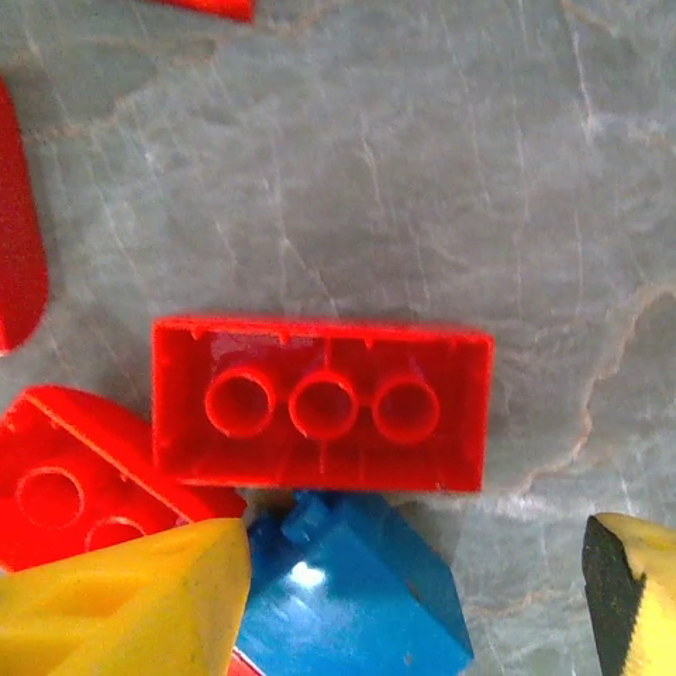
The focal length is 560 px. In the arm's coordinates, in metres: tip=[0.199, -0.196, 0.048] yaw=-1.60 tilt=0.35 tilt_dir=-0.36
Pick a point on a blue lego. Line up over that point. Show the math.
Blue lego: pixel (354, 597)
Going straight down, the gripper lands at: (400, 510)
Offset right in the picture ≈ -0.010 m
Offset up in the picture ≈ -0.013 m
Picture right, in the arm's axes = (cos(yaw), sin(yaw)) = (cos(-1.60), sin(-1.60)) = (-0.029, -1.000)
Picture up, in the arm's axes = (-sin(yaw), cos(yaw)) = (1.000, -0.029)
Move = offset right · picture right + offset up · picture up = -0.010 · (-0.029, -1.000) + (-0.013) · (1.000, -0.029) = (-0.013, 0.010) m
Target = tip + move = (0.199, -0.196) + (-0.013, 0.010) = (0.186, -0.186) m
Length of the move = √((-0.013)² + 0.010²) = 0.016 m
Lined up to begin with (within 0.02 m)? 0.016 < 0.02, so yes
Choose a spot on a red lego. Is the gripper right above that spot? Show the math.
Red lego: pixel (265, 402)
Going straight down, the gripper lands at: (400, 510)
Offset right in the picture ≈ -0.027 m
Offset up in the picture ≈ 0.020 m
Picture right, in the arm's axes = (cos(yaw), sin(yaw)) = (cos(-1.60), sin(-1.60)) = (-0.029, -1.000)
Picture up, in the arm's axes = (-sin(yaw), cos(yaw)) = (1.000, -0.029)
Move = offset right · picture right + offset up · picture up = -0.027 · (-0.029, -1.000) + 0.020 · (1.000, -0.029) = (0.021, 0.026) m
Target = tip + move = (0.199, -0.196) + (0.021, 0.026) = (0.220, -0.170) m
Length of the move = √(0.021² + 0.026²) = 0.033 m
Lined up (within 0.02 m)? 0.033 ≥ 0.02, so no
